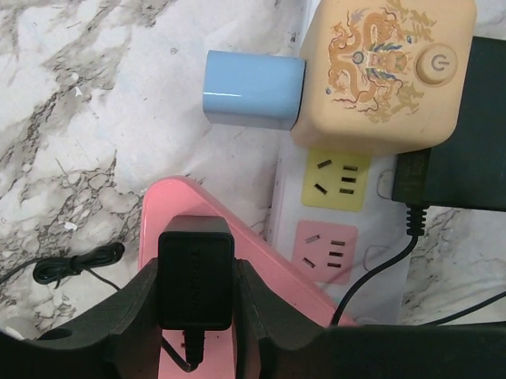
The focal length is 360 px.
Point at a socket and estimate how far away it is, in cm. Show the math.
Location: (335, 179)
Endpoints: (304, 176), (366, 184)
Span in pixels = sqrt((366 - 304)^2 + (184 - 176)^2) = 63 px
Actual span ≈ 3.4 cm
Distance from the camera = focal length * actual span / span in pixels = 360 * 3.4 / 63 = 19.4 cm
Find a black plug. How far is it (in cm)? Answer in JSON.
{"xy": [195, 244], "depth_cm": 12.4}
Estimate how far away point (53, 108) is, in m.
0.226
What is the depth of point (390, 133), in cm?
13.6
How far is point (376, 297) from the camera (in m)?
0.209
